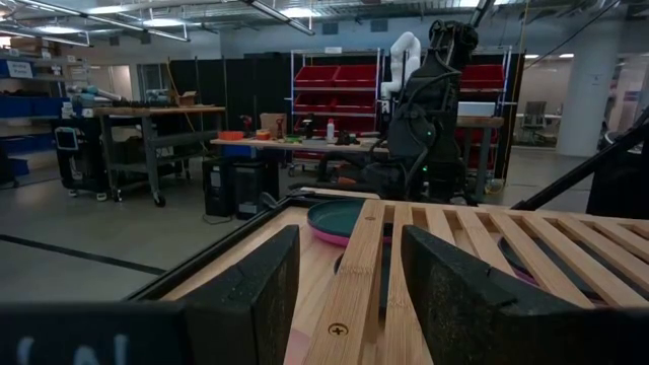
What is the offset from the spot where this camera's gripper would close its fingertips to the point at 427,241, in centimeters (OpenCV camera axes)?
(1.8, -0.4, -1.8)

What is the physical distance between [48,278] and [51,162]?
4.250m

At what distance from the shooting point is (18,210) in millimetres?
3539

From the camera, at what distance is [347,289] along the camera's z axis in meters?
0.161

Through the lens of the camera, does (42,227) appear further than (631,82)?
No

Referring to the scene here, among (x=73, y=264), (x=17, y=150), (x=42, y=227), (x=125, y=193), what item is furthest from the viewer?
(x=17, y=150)

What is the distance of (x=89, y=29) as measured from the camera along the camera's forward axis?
5.562 m

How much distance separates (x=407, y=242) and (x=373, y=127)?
376.7cm

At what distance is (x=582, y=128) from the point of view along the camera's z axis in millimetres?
5011

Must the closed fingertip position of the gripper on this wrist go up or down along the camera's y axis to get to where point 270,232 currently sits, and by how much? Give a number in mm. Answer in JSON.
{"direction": "down", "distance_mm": 78}

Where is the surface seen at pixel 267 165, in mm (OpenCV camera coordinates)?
(-612, -208, 3387)

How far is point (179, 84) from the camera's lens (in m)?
5.150

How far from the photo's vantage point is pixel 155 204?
12.459 ft

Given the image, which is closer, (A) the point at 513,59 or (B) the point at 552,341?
(B) the point at 552,341

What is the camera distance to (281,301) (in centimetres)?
7.8

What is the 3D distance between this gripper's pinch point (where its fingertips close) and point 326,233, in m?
0.513

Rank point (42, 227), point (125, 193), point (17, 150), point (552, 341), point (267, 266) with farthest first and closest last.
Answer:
point (17, 150), point (125, 193), point (42, 227), point (267, 266), point (552, 341)

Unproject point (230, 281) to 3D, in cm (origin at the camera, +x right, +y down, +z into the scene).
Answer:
(-2.0, 2.0, 6.7)

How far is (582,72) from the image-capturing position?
4.935m

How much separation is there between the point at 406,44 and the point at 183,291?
247.7cm

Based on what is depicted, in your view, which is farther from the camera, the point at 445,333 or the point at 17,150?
the point at 17,150

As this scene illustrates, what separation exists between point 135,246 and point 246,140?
1.363 metres

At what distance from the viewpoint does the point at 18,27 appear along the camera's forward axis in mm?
5315

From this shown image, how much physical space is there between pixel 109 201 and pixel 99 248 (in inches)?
56.46

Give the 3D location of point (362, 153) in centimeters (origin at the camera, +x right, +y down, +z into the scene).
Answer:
(31.7, -28.6, 291.2)

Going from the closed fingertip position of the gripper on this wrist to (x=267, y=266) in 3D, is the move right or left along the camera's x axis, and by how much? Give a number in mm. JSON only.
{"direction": "left", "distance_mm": 24}
